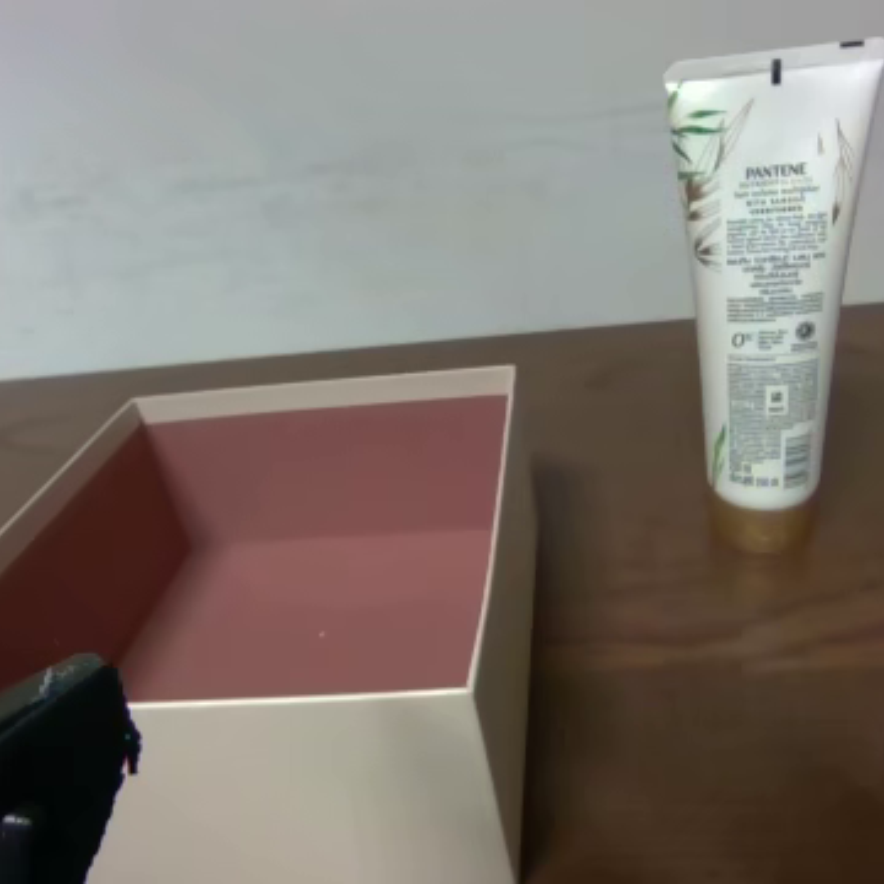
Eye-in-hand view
(1) In a per-half count of items, which half's total, left or right, does the lotion tube not add to?
Solution: left
(2) In the camera image, if the gripper moves a little to the left, is it moving away from or toward the lotion tube?
Solution: away from
